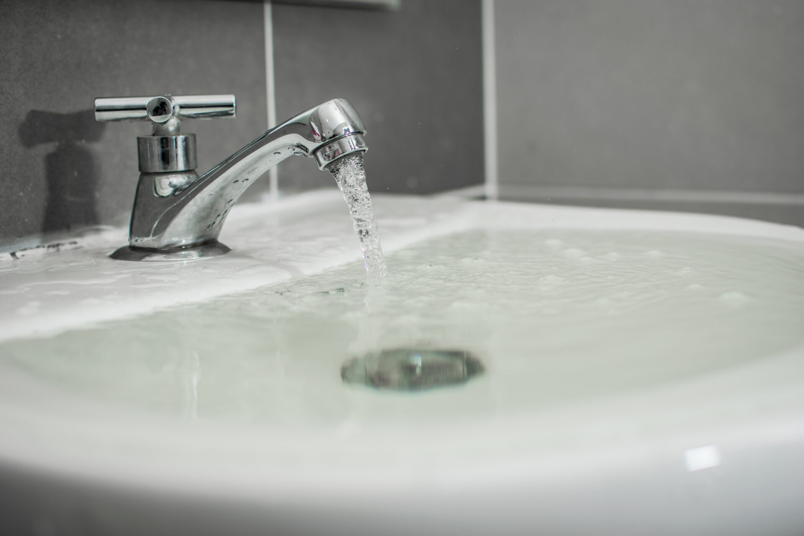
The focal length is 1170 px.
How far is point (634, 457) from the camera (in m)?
0.366
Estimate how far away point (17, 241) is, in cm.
61.5
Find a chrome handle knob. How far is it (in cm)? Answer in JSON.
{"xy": [162, 108], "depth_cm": 57.6}
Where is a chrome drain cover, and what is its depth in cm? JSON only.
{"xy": [412, 369], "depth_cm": 42.8}
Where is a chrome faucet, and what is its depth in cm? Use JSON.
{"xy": [213, 194], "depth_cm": 58.4}
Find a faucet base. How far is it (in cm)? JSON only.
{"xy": [170, 253], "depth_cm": 59.0}
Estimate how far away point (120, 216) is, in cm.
67.5
